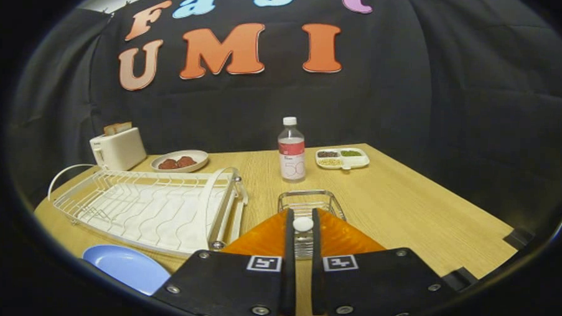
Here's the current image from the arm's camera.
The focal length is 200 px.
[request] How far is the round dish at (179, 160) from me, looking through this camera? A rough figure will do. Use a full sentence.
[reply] The camera sees the round dish at (179, 160) at a depth of 62 centimetres.
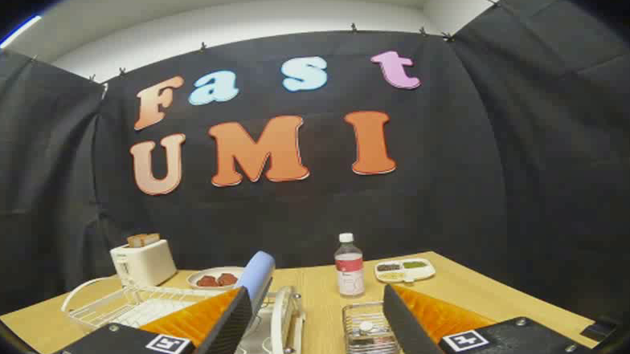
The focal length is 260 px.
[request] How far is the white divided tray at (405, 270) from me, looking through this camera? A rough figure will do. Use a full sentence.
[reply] The camera sees the white divided tray at (405, 270) at a depth of 63 centimetres.
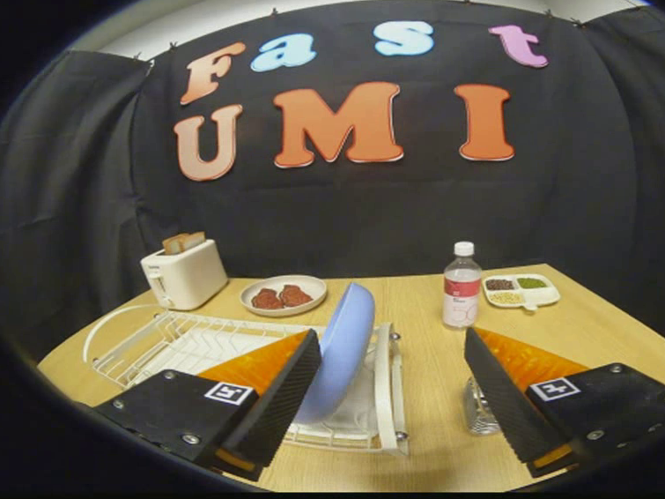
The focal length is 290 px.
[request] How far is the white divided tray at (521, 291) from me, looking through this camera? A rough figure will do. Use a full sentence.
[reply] The camera sees the white divided tray at (521, 291) at a depth of 49 centimetres.
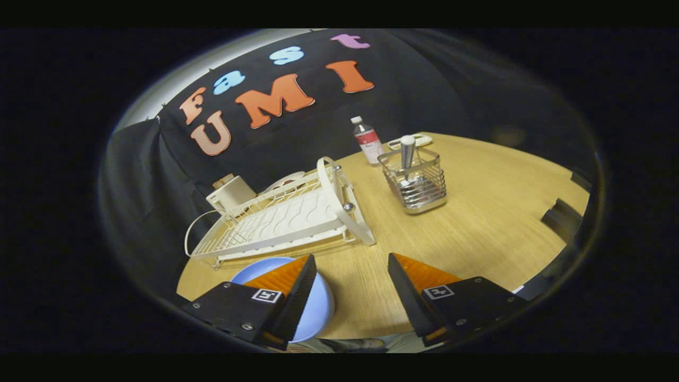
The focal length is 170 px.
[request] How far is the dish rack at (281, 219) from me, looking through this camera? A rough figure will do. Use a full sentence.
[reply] The camera sees the dish rack at (281, 219) at a depth of 42 centimetres.
